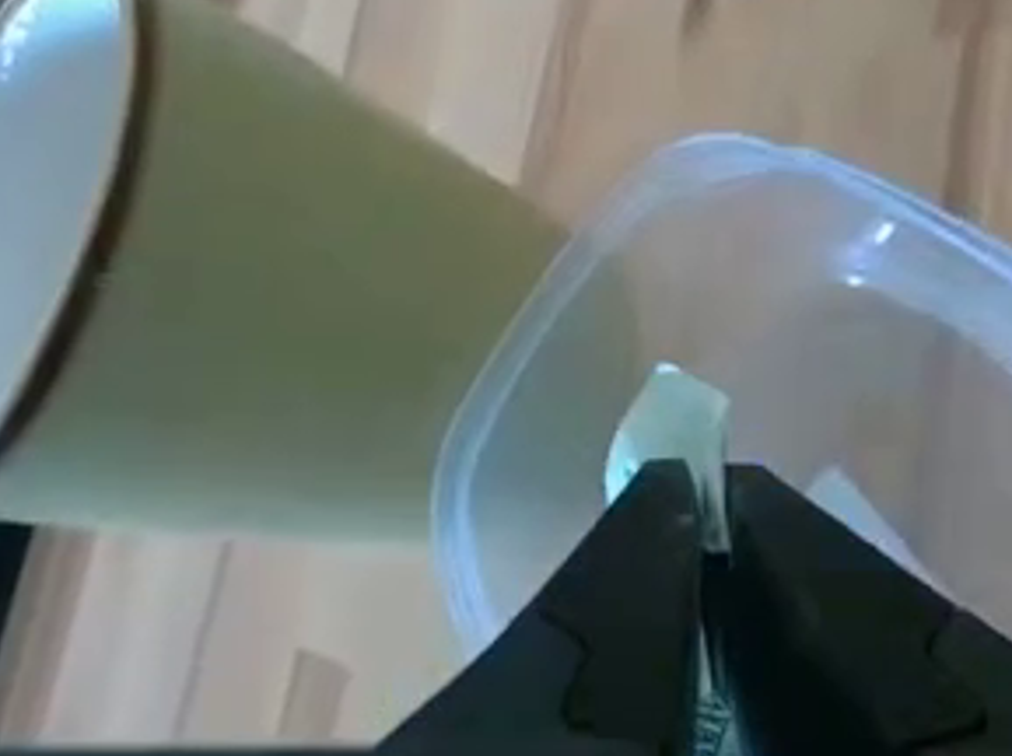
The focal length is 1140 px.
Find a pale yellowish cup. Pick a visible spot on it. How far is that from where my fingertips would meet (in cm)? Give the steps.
Where the fingertips would meet: at (711, 517), depth ≈ 11.0 cm
Pale yellowish cup: at (211, 271), depth ≈ 16.4 cm
Forward = object depth - fingertip depth = 16.4 - 11.0 = 5.4 cm
Right of the fingertips ≈ -6.7 cm
Down from the fingertips ≈ -2.6 cm
Total distance = √(forward² + right² + down²) = √(5.4² + (-6.7)² + (-2.6)²) = 9.0 cm
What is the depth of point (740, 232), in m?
0.23
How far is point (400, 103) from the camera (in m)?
0.33
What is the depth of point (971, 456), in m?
0.18
